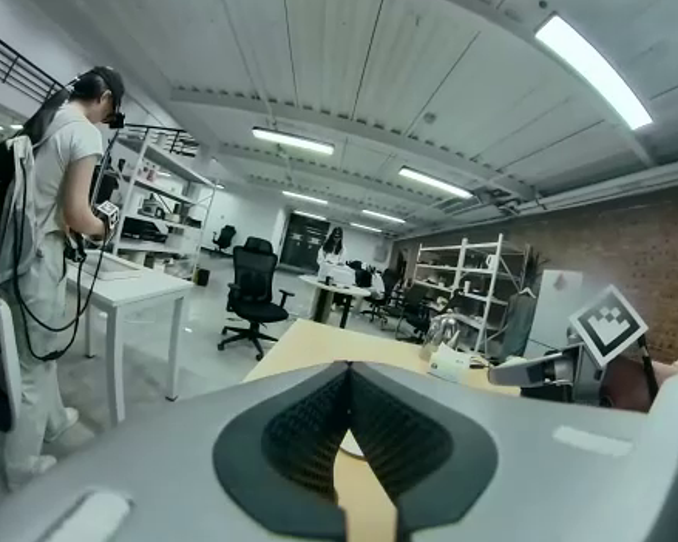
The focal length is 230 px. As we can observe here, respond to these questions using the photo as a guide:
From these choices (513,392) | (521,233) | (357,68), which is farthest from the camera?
(521,233)

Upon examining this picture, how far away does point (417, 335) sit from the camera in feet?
11.87

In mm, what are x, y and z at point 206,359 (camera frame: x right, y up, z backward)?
(-1156, -785, -1840)

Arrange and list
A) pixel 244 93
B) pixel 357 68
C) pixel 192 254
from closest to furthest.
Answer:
pixel 357 68 → pixel 244 93 → pixel 192 254

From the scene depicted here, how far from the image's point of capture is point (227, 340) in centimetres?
214.3

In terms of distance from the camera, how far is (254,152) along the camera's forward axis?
4249 mm

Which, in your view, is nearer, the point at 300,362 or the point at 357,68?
the point at 300,362

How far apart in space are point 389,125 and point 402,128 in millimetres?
162

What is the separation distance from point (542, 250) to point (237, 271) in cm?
409.7

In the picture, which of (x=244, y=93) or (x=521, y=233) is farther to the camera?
(x=521, y=233)

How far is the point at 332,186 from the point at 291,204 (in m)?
1.09

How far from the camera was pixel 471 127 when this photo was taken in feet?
6.91

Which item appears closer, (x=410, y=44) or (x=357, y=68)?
(x=410, y=44)

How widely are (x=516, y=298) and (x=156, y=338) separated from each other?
4.04 metres

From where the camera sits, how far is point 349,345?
98.3 centimetres

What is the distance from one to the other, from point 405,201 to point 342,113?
276.5cm

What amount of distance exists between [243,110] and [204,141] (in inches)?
67.72

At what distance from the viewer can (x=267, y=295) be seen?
2550 mm

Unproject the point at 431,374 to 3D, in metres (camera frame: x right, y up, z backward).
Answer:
(0.342, -0.392, -0.804)

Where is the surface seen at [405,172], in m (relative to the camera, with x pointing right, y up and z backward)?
(0.933, 1.382, -3.004)

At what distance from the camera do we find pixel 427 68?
59.70 inches

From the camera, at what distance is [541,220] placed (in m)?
2.84

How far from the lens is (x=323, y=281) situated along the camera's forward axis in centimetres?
290.8
